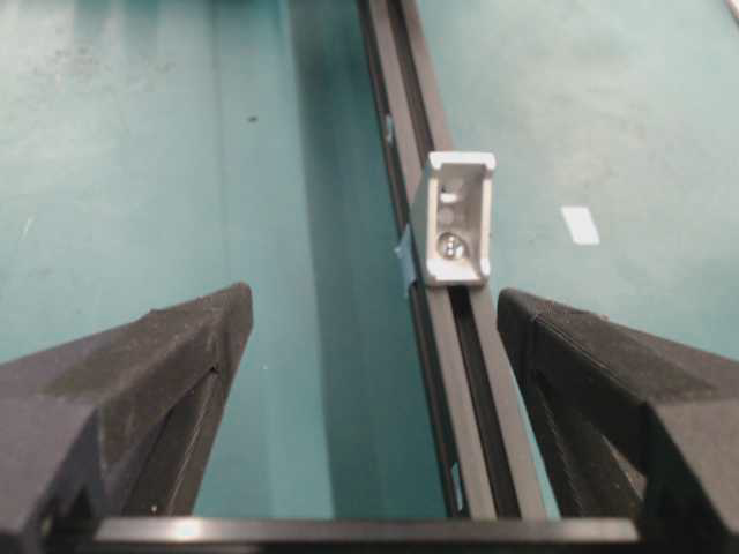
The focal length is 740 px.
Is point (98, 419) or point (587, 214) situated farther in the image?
point (587, 214)

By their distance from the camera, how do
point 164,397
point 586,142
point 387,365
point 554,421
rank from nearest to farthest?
point 164,397
point 554,421
point 387,365
point 586,142

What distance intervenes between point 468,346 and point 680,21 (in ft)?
0.872

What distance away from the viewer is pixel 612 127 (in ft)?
1.047

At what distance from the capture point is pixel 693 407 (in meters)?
0.092

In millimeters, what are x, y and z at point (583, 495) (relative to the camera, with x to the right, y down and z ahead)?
(39, 38, 125)

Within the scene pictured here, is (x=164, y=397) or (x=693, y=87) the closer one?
(x=164, y=397)

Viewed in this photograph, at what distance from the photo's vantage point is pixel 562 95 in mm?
328

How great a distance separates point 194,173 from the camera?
27.0 centimetres

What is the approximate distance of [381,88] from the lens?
0.879 feet

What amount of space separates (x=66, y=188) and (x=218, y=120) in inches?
2.53

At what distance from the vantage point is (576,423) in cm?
13.6

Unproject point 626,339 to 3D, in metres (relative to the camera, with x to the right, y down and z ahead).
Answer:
(0.044, 0.011, 0.121)

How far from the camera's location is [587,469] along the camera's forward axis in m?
0.129

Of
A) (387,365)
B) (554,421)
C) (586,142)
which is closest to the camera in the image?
(554,421)

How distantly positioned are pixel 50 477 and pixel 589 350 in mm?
81

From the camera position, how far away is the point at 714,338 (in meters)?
0.259

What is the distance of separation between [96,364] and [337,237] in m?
0.163

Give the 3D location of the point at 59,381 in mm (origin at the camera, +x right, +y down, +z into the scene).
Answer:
(-39, 14, 97)

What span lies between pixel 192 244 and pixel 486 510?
135 millimetres

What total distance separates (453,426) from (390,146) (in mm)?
109

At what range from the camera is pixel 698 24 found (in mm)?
376

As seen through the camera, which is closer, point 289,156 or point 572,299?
point 572,299
